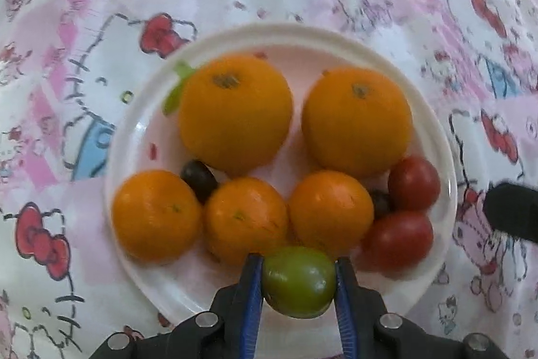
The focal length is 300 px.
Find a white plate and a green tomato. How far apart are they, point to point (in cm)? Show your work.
White plate: at (181, 288), depth: about 13.5 cm
Green tomato: at (299, 277), depth: about 10.5 cm
Difference across the image: about 6.1 cm
Depth difference = 13.5 - 10.5 = 3.0 cm
Distance = sqrt(difference across the image^2 + depth difference^2) = sqrt(6.1^2 + 3.0^2) = 6.8 cm
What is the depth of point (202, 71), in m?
0.13
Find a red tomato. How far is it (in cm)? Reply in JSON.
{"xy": [414, 179], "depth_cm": 15.1}
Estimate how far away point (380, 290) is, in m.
0.15
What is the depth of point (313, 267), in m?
0.11
